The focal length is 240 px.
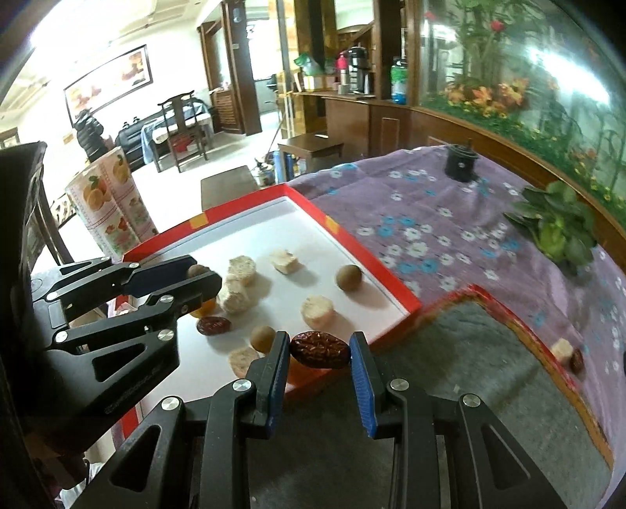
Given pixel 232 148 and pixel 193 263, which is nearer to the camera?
pixel 193 263

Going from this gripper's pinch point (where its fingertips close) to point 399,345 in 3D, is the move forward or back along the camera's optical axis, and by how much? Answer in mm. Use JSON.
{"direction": "forward", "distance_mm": 57}

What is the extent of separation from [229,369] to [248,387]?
0.116 m

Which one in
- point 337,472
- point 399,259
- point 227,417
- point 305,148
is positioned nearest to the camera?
point 227,417

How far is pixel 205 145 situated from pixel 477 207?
3661 mm

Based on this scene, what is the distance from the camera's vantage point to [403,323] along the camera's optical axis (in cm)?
17.3

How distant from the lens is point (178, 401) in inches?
2.58

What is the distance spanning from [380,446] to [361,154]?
5.199 feet

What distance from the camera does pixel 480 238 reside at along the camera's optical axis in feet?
0.893

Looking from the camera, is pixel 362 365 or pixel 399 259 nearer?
pixel 362 365

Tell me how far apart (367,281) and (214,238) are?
200mm

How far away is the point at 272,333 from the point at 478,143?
1290mm

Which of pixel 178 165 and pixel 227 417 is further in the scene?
pixel 178 165

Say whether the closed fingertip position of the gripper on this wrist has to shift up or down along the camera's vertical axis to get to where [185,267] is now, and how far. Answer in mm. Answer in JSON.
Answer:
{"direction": "up", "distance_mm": 44}

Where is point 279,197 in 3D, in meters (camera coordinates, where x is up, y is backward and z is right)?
(0.118, -0.336, -0.053)

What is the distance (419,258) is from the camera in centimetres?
25.5

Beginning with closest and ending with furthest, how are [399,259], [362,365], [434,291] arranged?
[362,365]
[434,291]
[399,259]

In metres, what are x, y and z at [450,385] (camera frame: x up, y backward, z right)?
(-0.086, -0.157, 0.108)

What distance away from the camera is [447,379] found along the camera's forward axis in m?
0.161

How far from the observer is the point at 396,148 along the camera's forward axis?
1273 mm

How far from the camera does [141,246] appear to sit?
26.6cm

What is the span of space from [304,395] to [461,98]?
1.434m

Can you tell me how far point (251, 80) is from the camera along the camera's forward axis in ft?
8.152

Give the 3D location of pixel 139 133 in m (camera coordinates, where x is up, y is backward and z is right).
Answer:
(2.440, -2.688, -2.964)

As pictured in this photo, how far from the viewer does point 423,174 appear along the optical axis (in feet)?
1.293

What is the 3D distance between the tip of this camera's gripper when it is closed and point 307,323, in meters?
0.067

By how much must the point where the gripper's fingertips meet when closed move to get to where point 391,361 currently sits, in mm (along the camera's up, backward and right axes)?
(-29, -48, 59)
